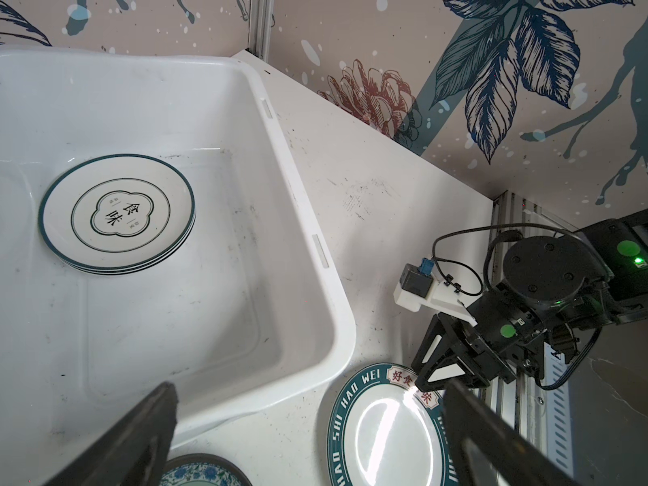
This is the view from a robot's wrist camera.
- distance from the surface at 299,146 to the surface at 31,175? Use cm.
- 41.2 cm
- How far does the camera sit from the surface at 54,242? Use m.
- 0.314 m
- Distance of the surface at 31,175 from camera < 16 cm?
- no
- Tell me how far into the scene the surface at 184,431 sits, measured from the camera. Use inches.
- 7.3 in
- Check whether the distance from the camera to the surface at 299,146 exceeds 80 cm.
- no
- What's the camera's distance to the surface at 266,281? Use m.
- 0.399 m
